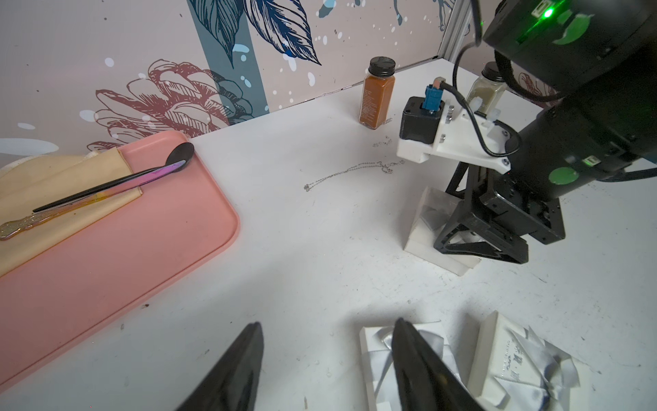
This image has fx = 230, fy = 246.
The distance from the fingertips to the amber jar near (379, 79) is 38.4 cm.
The bow-topped box near (525, 375) sits 20.3 cm from the gripper's fingertips.
